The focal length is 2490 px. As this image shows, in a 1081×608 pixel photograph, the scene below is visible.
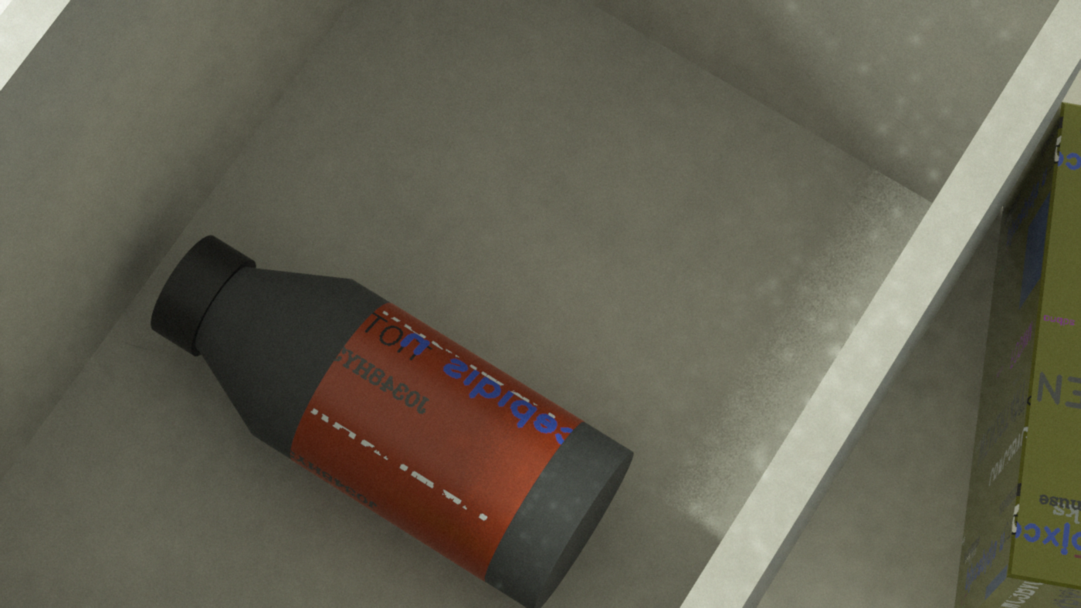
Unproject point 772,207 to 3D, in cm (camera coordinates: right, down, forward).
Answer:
(6.5, -2.7, 70.3)

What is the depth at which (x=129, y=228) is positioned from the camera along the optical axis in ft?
2.14

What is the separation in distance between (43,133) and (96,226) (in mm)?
69

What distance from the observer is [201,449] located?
67.7 cm

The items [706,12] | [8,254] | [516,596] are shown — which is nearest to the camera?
[8,254]

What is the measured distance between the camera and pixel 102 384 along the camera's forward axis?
682mm

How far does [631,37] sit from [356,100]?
82 millimetres

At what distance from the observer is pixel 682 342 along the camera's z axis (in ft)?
2.26

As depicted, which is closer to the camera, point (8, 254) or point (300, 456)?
point (8, 254)

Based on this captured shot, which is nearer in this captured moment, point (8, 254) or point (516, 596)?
point (8, 254)

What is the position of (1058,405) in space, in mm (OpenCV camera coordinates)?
(127, 25, 611)

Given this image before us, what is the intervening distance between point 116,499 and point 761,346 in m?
0.18

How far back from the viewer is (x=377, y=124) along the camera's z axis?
70.8 centimetres

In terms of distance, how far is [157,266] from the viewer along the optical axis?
2.273ft

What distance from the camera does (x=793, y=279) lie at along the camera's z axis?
69.7cm

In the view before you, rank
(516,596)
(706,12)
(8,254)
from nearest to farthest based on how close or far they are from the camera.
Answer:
(8,254), (516,596), (706,12)

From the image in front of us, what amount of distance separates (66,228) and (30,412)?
0.241 feet

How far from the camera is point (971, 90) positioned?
63.5cm

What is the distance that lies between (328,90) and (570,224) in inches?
3.14

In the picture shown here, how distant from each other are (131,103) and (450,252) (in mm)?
123

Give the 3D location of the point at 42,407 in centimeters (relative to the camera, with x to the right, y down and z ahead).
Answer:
(-13.4, 2.8, 67.0)

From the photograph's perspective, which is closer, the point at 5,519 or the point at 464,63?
the point at 5,519

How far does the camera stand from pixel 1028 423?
610 mm
